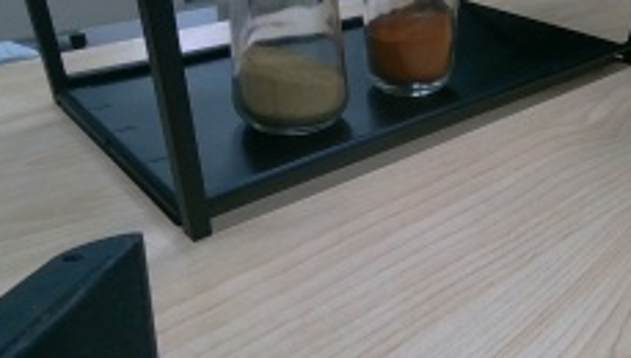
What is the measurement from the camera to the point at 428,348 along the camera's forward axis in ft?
0.77

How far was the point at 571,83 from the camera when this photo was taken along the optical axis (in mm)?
477

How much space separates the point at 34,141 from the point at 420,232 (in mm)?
263

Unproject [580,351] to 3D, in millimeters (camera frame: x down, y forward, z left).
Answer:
(70, 229, -107)

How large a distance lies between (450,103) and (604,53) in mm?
185

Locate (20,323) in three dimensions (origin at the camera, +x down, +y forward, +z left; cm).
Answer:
(1.6, 6.9, 3.3)

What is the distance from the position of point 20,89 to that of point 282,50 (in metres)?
0.25

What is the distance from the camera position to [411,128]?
38.8cm

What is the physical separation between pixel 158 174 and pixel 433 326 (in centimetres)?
17.5

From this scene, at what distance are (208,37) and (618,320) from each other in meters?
0.44

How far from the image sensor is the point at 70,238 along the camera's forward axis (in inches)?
12.32

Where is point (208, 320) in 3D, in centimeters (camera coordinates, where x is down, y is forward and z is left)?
(6.1, 25.6, 4.5)

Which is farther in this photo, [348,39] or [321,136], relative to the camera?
[348,39]

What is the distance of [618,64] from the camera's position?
20.20 inches

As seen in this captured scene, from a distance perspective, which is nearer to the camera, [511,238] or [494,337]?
[494,337]

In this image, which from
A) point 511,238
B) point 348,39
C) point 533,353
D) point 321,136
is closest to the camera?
point 533,353

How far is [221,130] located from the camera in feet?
1.28

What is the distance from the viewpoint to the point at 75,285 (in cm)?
7.8

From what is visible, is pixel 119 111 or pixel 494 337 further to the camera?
pixel 119 111

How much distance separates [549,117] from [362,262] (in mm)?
215

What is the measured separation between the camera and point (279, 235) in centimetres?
30.9

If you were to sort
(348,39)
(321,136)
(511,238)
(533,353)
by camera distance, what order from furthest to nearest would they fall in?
(348,39)
(321,136)
(511,238)
(533,353)

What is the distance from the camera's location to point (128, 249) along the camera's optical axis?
0.290 feet
